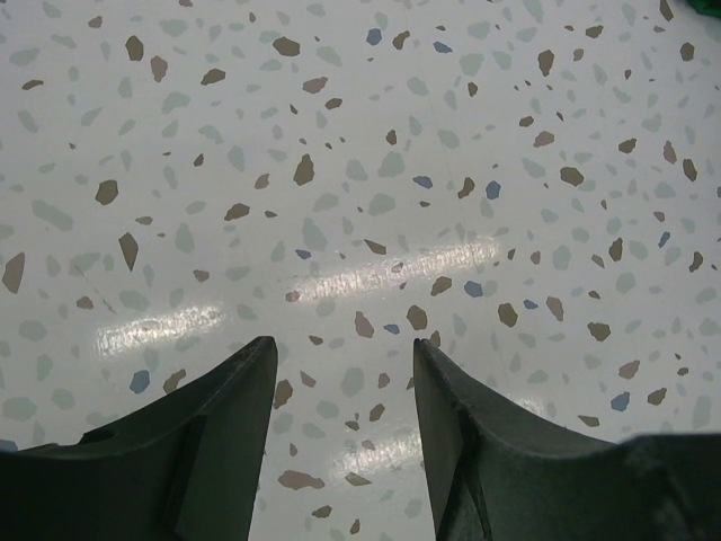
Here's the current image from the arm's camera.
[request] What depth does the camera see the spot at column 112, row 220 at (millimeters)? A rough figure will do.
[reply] 306 mm, roughly.
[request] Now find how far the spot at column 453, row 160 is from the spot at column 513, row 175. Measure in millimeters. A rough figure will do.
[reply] That's roughly 51 mm.
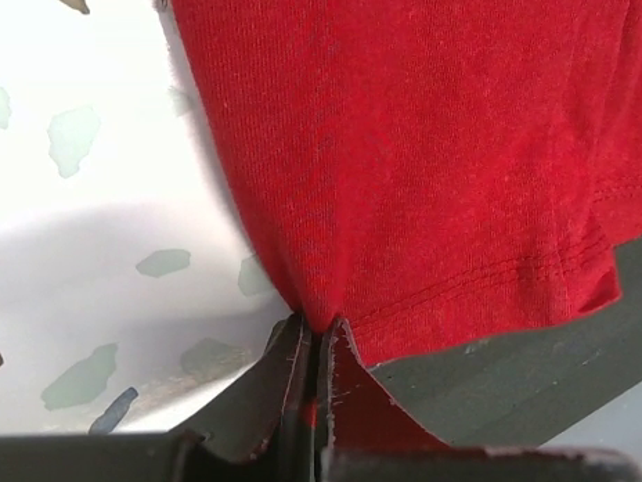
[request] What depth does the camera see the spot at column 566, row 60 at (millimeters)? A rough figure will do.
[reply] 139 mm, roughly.
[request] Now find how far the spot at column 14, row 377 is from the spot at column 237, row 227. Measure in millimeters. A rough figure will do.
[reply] That's roughly 57 mm.
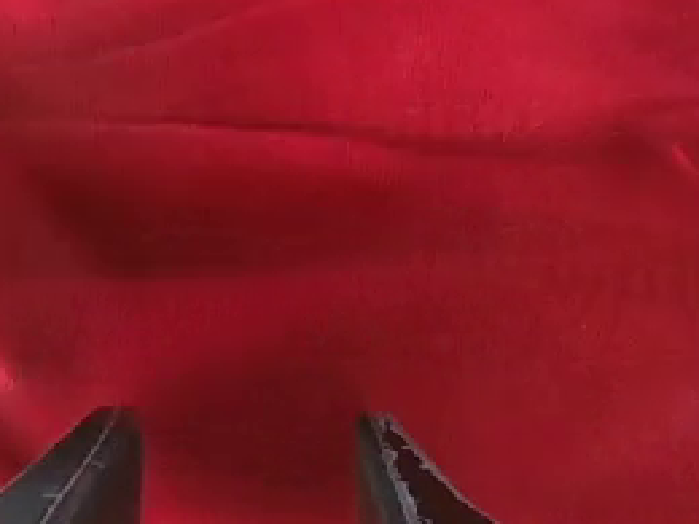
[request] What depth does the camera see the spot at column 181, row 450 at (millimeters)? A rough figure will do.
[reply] 158 mm, roughly.
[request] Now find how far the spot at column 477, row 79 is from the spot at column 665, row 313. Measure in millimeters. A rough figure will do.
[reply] That's roughly 48 mm.
